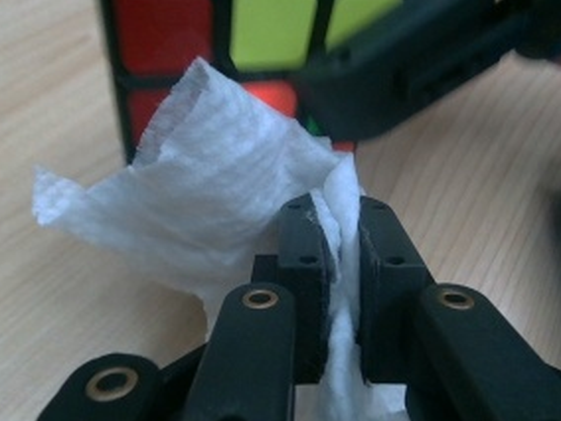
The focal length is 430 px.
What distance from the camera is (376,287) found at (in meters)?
0.075

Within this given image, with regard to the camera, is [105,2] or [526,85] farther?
[526,85]

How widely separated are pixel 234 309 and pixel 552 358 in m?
0.137

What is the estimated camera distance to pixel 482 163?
7.85 inches

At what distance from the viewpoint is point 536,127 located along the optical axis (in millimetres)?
218

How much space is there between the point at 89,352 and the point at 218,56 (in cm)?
10.6

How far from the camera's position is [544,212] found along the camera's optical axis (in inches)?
7.33

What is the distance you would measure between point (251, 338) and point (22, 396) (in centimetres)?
10.4

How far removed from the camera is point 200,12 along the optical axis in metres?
0.070

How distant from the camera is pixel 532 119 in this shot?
0.221m

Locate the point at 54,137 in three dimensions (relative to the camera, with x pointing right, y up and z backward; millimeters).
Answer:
(-96, 31, -184)

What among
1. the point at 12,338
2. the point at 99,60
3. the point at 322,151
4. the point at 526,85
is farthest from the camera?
the point at 526,85

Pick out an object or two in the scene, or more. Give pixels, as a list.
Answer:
- wipe (212, 200)

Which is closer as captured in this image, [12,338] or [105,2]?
[105,2]

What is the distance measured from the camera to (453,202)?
18.5 centimetres

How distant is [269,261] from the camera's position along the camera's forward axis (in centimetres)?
8.7

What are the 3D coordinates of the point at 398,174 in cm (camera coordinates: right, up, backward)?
(5.2, 1.6, -19.0)

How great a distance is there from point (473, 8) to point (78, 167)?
15.5 cm
